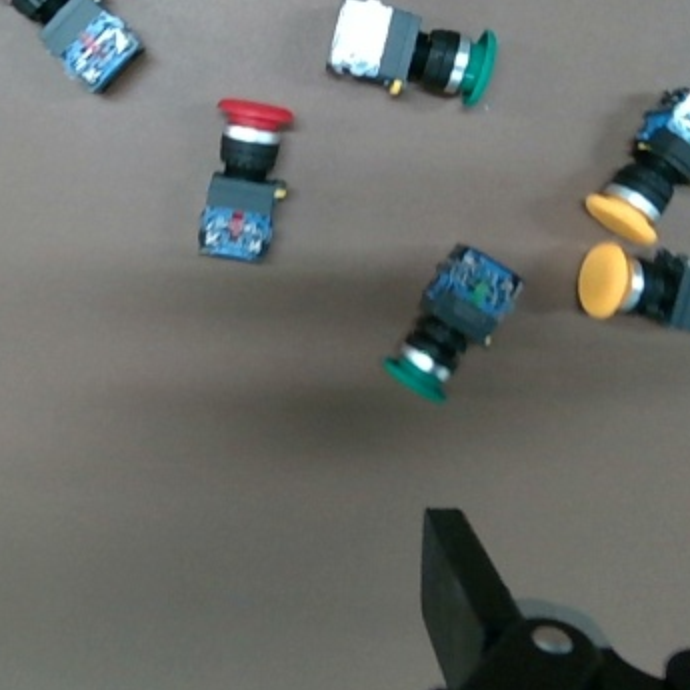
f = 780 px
How far is it from the fingertips to the red buttons at (61, 13)? Give it in meters.
Answer: 0.27 metres
